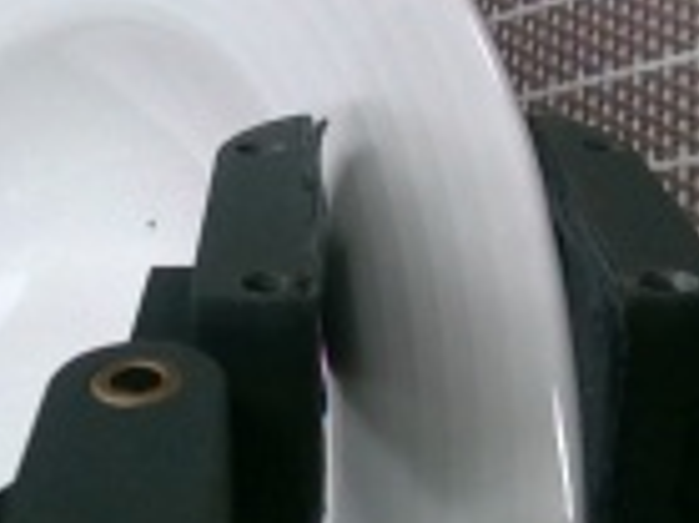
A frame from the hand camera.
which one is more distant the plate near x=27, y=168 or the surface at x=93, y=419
The plate near x=27, y=168
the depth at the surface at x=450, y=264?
8.2 cm
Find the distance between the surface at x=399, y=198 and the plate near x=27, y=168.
11.1 cm
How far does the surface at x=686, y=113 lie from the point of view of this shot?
12.2 cm
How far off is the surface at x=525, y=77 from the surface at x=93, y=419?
8.9 cm
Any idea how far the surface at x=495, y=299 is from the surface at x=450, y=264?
0.5 cm
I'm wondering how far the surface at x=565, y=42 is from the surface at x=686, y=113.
2.1 cm
